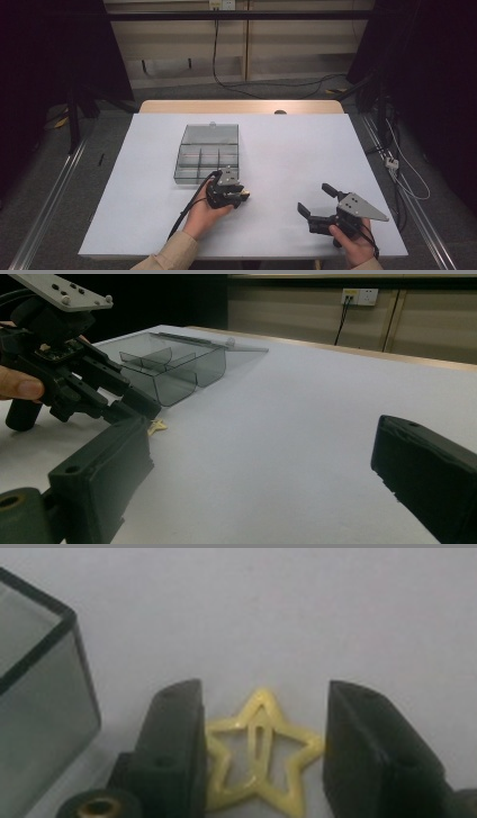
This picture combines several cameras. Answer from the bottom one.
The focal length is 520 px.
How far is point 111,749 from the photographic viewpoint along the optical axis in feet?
0.368

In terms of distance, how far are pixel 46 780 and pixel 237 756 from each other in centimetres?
4.0

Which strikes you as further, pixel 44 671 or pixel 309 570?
pixel 309 570

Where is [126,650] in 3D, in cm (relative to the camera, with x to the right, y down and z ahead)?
(-2.7, -0.8, 12.7)

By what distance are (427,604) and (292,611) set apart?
0.037m

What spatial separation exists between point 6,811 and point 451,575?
0.128m

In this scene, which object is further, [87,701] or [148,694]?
[148,694]

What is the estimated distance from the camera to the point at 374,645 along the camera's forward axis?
0.438ft

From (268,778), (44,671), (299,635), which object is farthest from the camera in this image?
(299,635)

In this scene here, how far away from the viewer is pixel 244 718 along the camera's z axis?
0.118 m

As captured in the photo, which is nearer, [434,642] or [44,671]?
[44,671]

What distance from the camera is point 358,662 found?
130 millimetres

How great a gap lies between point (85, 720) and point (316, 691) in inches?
2.18

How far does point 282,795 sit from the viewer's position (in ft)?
0.357

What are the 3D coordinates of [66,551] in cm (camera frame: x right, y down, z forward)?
(-4.7, -3.6, 14.2)

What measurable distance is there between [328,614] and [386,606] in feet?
0.053

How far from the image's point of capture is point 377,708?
0.087 m

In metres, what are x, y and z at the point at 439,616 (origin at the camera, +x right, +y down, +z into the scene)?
(0.053, -0.017, 0.140)

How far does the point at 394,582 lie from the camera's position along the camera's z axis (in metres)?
0.146

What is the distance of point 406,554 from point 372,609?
2.5 cm

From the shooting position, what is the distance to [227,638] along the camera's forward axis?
0.429 feet

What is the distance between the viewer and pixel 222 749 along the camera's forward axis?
4.45 inches

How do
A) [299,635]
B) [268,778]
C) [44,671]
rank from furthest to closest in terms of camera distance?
[299,635], [268,778], [44,671]
